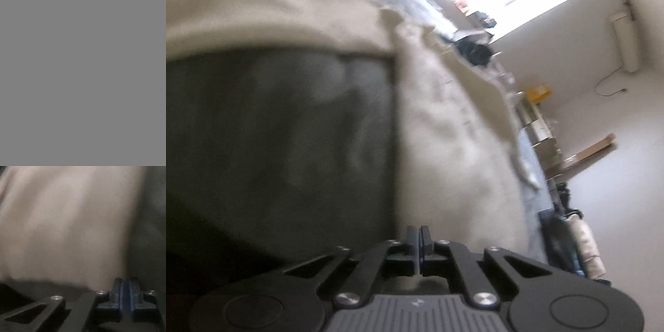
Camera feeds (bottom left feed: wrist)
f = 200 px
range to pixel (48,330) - 0.078 m
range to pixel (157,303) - 0.087 m
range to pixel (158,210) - 0.150 m
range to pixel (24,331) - 0.070 m
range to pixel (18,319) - 0.084 m
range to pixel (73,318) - 0.079 m
